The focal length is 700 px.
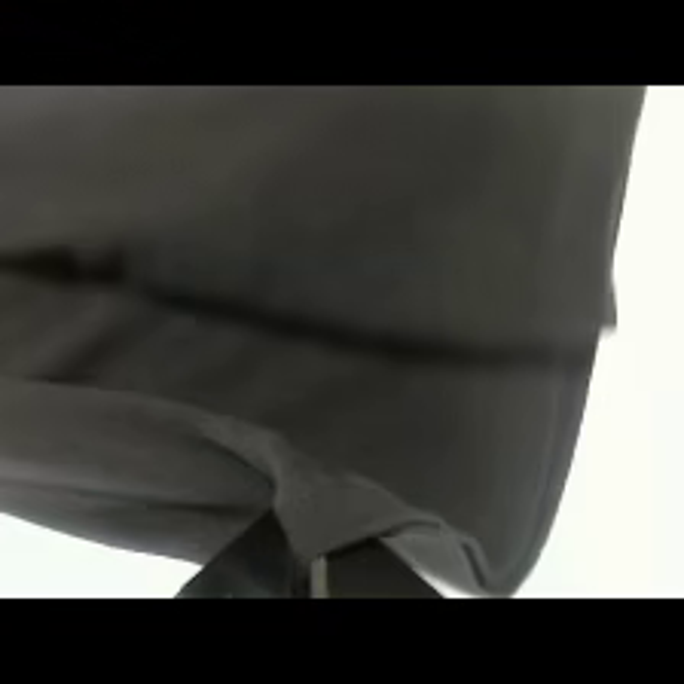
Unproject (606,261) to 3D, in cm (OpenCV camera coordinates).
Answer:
(9.5, -3.6, 21.5)

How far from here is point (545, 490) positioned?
23.7cm

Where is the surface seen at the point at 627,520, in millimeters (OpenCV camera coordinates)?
(106, 45, 224)

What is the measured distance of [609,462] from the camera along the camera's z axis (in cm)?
22.4

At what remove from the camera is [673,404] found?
0.209m

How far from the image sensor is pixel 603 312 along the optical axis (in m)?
0.218

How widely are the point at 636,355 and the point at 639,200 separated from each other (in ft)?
0.150

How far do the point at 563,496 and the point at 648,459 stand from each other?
1.18 inches

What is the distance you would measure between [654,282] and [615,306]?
0.014 metres

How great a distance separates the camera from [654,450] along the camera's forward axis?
215mm

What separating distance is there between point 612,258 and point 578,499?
0.259 ft

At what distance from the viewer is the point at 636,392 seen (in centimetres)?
21.4

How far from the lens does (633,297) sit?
209 millimetres

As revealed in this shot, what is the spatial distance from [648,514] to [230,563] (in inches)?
5.73

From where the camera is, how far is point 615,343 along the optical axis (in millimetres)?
215

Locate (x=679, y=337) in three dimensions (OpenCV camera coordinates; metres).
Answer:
(0.111, -0.012, 0.204)

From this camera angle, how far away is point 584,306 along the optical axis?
221 millimetres

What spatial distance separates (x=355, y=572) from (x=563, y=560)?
127mm
